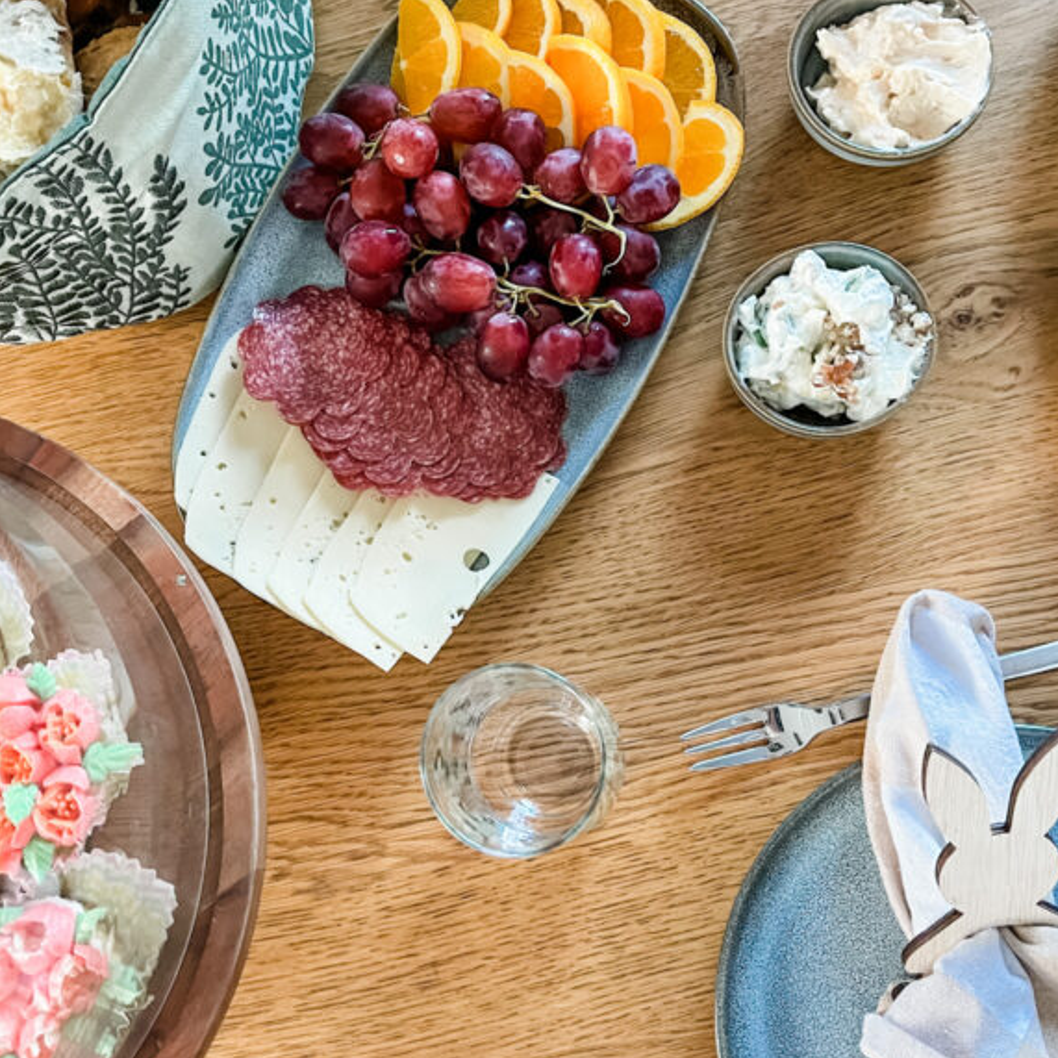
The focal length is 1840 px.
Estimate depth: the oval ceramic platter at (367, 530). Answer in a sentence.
The camera is 866 mm from the oval ceramic platter at (367, 530).
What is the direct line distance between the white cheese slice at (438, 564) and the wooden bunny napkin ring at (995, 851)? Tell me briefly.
Looks like 275 mm.
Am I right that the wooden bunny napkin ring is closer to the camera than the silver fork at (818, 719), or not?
Yes.
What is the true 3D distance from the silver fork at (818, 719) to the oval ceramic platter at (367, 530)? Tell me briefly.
Around 225 mm.
